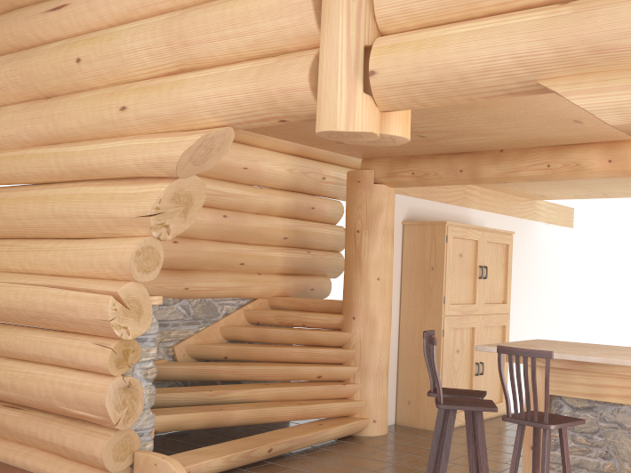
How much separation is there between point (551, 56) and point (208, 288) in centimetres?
531

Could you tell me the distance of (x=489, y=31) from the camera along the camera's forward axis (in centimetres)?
423

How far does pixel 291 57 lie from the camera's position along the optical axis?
16.8 ft

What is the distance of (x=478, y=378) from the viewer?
31.6 ft

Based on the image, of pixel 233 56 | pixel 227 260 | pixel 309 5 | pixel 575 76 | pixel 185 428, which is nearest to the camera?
pixel 575 76

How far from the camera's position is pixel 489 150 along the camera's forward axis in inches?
311

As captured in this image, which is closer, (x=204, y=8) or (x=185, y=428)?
(x=204, y=8)

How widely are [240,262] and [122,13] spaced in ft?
11.0

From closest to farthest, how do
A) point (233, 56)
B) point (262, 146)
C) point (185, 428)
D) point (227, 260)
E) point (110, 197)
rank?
point (233, 56) → point (110, 197) → point (185, 428) → point (227, 260) → point (262, 146)

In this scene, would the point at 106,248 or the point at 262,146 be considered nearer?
the point at 106,248

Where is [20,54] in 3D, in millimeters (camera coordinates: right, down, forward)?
(-2626, -1617, 7110)

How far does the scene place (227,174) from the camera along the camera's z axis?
874 centimetres

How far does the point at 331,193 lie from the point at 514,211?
3172mm

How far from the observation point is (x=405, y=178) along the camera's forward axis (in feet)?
27.7

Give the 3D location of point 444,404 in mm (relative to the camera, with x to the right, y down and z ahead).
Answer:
(910, 1186, 5499)

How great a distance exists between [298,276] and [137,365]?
3702 mm

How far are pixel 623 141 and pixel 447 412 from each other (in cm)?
306

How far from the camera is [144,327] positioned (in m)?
6.27

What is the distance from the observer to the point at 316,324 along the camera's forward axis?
887 cm

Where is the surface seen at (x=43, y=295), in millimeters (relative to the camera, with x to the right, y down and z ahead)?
(-2245, 490, 6508)

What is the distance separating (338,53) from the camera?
186 inches

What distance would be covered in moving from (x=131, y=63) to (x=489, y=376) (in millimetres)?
6128
